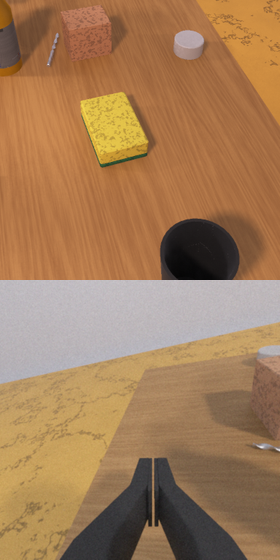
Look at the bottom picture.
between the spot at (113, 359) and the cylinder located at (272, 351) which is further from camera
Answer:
spot at (113, 359)
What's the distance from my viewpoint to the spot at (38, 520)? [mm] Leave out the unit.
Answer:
154
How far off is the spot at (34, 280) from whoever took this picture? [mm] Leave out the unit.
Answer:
495
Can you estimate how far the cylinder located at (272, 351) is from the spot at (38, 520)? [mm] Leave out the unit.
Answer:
374
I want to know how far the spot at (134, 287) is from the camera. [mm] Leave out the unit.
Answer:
486
